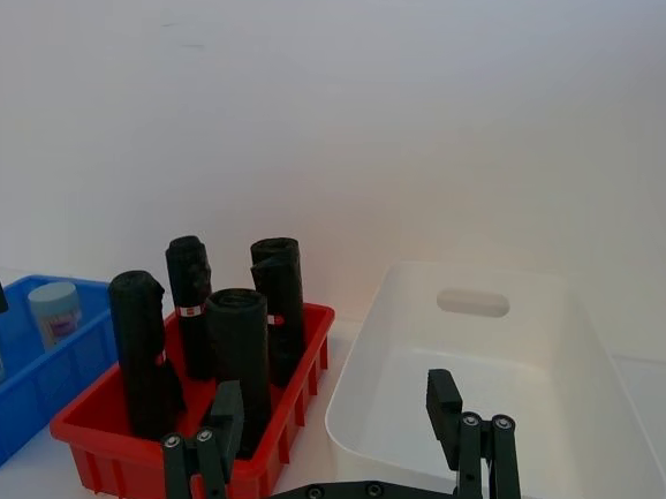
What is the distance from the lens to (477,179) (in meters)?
0.510

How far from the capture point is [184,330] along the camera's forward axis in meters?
0.475

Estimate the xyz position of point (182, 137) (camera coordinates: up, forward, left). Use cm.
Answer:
(14.6, 58.9, 19.7)

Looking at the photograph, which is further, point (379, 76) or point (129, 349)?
point (379, 76)

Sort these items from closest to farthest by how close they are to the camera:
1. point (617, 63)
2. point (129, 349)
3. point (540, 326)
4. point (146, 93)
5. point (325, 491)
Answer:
point (325, 491)
point (129, 349)
point (617, 63)
point (540, 326)
point (146, 93)

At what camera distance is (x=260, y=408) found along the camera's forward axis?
0.365 m

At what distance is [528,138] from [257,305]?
0.339 metres

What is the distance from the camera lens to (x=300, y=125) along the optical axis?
0.542 metres

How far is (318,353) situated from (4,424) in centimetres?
28.4

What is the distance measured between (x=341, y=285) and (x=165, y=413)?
278 millimetres

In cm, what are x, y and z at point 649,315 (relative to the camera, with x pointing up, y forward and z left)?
(-7.4, 51.4, -35.7)

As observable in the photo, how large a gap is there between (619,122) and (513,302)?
209 millimetres

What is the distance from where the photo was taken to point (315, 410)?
1.518ft

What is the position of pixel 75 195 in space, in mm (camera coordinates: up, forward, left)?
(81, 668, 386)

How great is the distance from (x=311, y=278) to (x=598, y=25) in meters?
0.420

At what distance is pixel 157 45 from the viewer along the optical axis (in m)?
0.552

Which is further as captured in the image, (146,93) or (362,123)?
(146,93)

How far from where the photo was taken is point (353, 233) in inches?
22.66

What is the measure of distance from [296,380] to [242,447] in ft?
0.229

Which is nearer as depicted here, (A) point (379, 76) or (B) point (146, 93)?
(A) point (379, 76)

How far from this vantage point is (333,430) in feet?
0.985

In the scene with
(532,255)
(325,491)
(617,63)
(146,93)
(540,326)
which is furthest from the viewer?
(146,93)

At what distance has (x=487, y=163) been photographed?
1.642 ft
